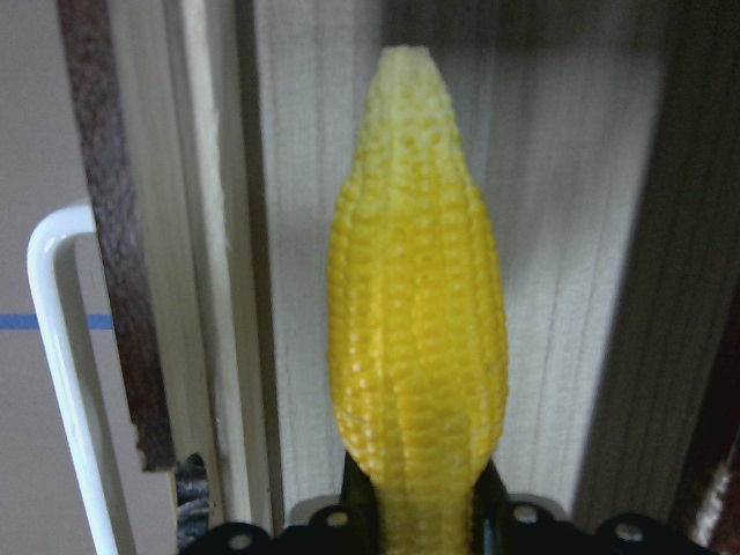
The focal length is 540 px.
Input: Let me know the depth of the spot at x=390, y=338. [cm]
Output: about 13.4 centimetres
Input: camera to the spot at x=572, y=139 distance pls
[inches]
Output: about 7.3 inches
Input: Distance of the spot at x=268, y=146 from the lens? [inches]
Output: about 7.0 inches
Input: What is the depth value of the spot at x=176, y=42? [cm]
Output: about 11.4 centimetres
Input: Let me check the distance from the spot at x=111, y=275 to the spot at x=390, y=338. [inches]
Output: about 2.5 inches
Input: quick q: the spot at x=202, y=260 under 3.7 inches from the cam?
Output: no
